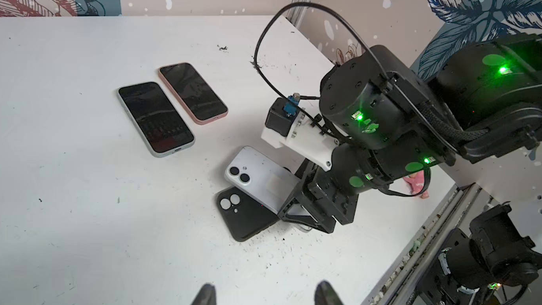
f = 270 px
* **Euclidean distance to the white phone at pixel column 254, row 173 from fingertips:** 12.3 inches
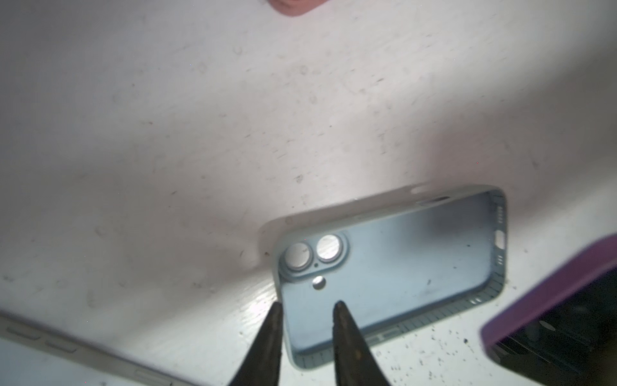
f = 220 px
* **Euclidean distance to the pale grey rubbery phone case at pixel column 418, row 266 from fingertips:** 3.3 inches
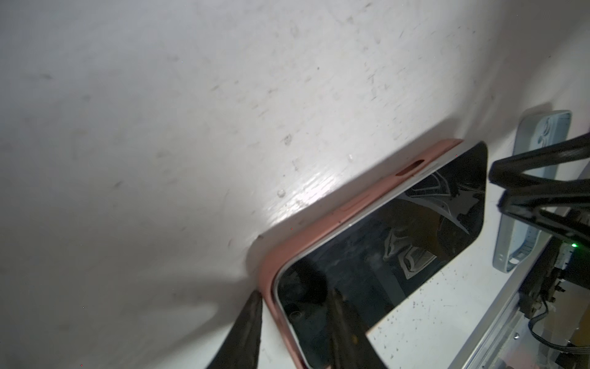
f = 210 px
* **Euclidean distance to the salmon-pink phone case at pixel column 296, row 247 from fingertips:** 1.0 inches
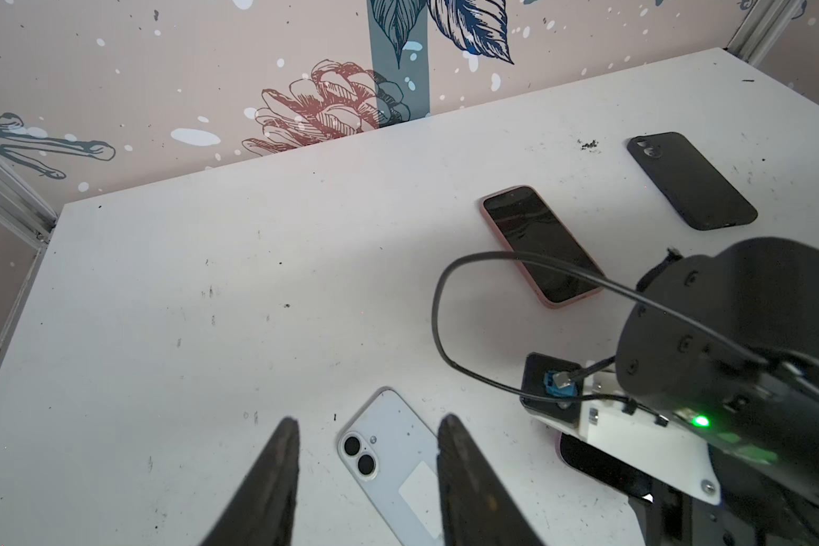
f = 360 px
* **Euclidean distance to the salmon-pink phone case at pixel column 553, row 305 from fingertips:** 13.2 inches
